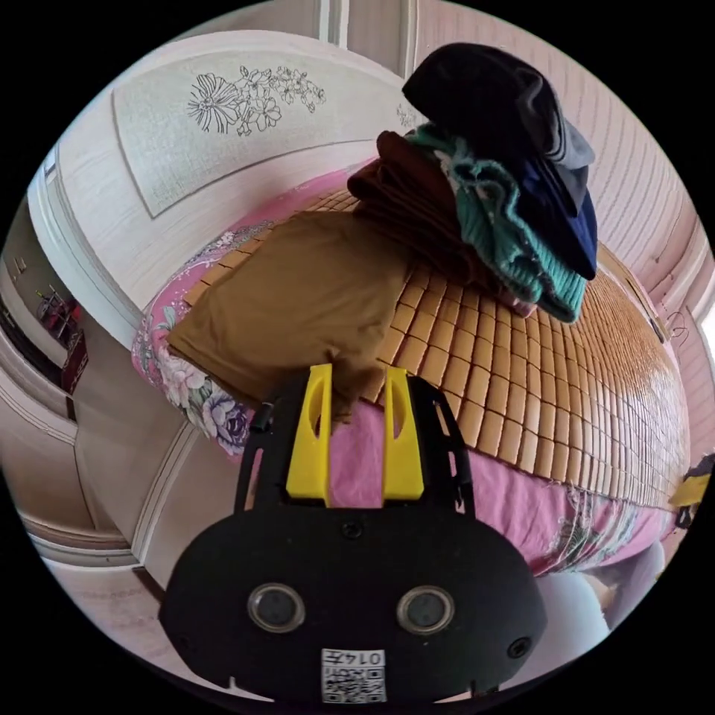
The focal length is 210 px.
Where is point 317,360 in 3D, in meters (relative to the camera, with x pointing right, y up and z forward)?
(-0.034, 0.003, 0.160)

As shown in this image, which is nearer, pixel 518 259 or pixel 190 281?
pixel 518 259

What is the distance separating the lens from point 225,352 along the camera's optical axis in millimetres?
158

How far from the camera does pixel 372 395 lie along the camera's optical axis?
15.7cm

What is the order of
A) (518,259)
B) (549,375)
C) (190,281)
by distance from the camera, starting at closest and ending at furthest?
1. (518,259)
2. (549,375)
3. (190,281)

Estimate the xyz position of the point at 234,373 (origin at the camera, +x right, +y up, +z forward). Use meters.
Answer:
(-0.104, -0.007, 0.154)

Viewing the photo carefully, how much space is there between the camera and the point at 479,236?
14.5 centimetres

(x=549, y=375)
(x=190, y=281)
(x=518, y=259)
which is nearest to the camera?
(x=518, y=259)

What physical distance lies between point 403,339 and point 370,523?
15.4 centimetres

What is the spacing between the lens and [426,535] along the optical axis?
43 millimetres

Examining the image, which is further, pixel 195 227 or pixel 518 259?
pixel 195 227

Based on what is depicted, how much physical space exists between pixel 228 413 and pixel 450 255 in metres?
0.27

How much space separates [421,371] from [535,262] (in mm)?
137

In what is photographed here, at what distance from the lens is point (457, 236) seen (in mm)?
168

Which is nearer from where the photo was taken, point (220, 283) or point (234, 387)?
point (234, 387)

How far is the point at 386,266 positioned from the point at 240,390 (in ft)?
0.64

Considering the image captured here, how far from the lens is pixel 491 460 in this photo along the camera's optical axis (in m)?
0.14

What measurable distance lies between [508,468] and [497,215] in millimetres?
202

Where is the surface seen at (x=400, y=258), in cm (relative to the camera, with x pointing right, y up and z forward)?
(4.6, 12.7, 22.9)

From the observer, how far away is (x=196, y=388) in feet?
0.51

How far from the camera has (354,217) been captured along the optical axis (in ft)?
0.74

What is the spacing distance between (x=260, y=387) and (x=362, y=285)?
0.14 m

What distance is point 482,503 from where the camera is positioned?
121mm
